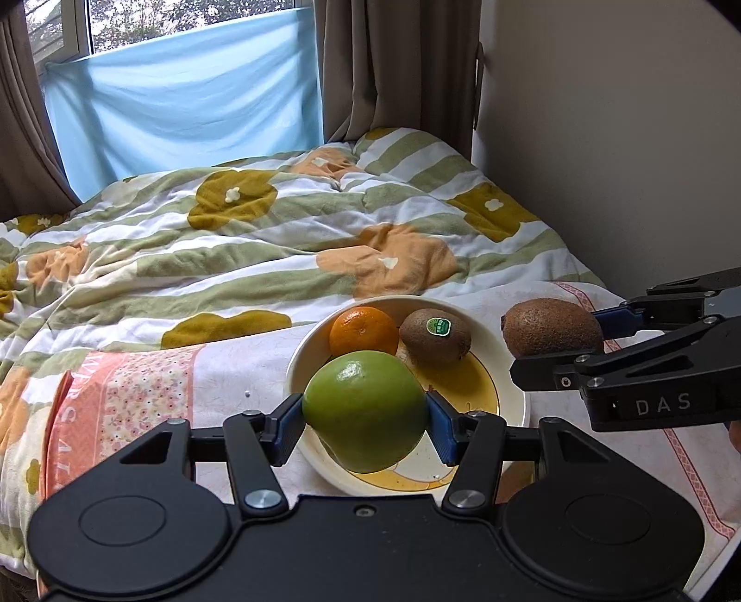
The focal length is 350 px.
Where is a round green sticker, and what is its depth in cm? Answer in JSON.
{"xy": [438, 327], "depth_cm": 29.4}
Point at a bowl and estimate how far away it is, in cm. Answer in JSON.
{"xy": [480, 383], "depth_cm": 29.7}
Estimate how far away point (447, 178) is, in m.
0.943
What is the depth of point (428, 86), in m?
1.079
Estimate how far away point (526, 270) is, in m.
0.655
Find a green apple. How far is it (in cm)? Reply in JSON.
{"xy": [364, 402], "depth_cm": 12.2}
